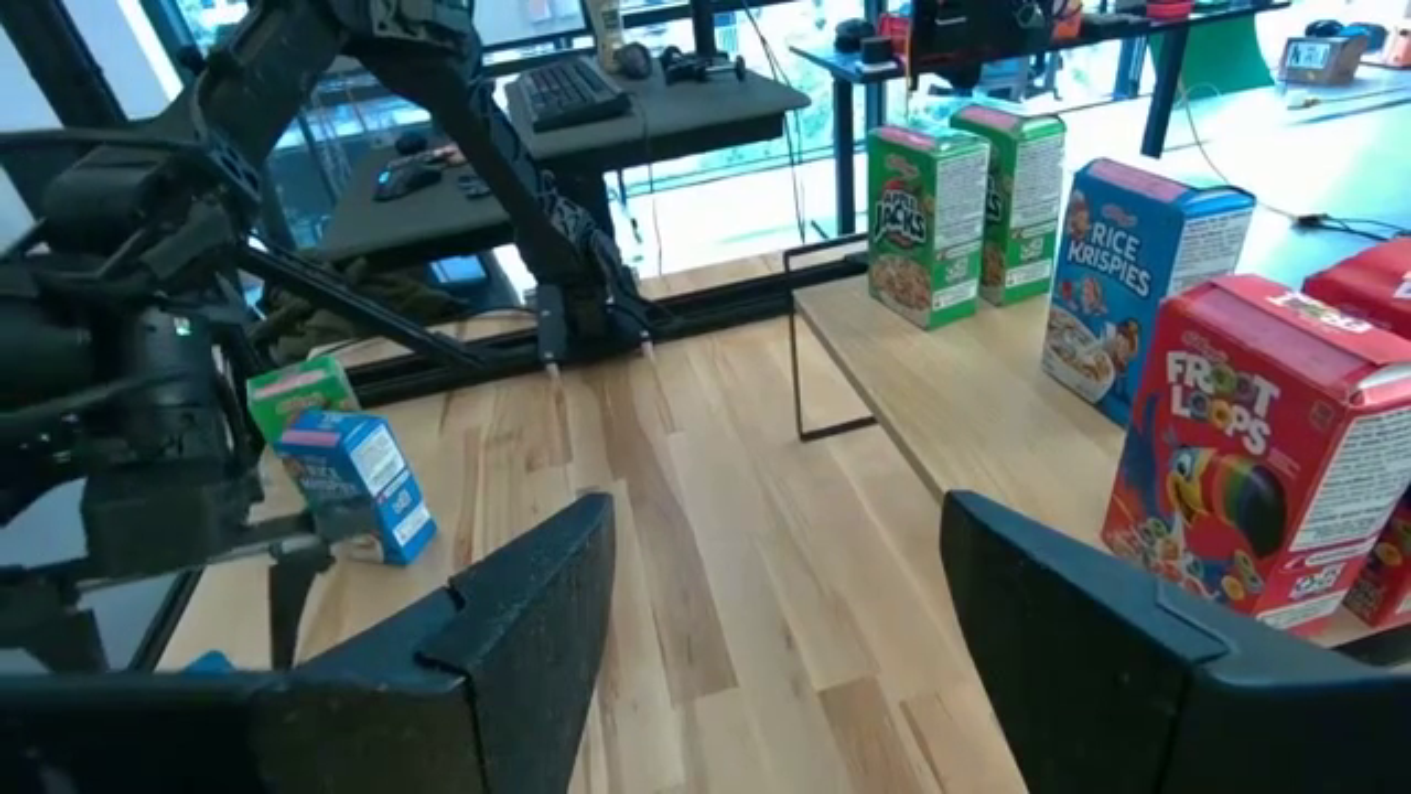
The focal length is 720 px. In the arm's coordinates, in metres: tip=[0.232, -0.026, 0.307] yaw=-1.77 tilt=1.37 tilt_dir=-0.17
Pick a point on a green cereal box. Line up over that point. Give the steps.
Green cereal box: pixel (929, 173)
Where the gripper would land: below the image
Offset right in the image ≈ 0.109 m
Offset up in the image ≈ 0.358 m
Image right, in the arm's axes = (cos(yaw), sin(yaw)) = (cos(-1.77), sin(-1.77)) = (-0.198, -0.980)
Image up, in the arm's axes = (-sin(yaw), cos(yaw)) = (0.980, -0.198)
Move = offset right × image right + offset up × image up = 0.109 × (-0.198, -0.980) + 0.358 × (0.980, -0.198) = (0.329, -0.178) m
Goal = tip + move = (0.232, -0.026) + (0.329, -0.178) = (0.561, -0.204) m
Distance to move = √(0.329² + (-0.178)²) = 0.374 m
Lined up to begin with (within 0.02 m)? 0.374 ≥ 0.02, so no
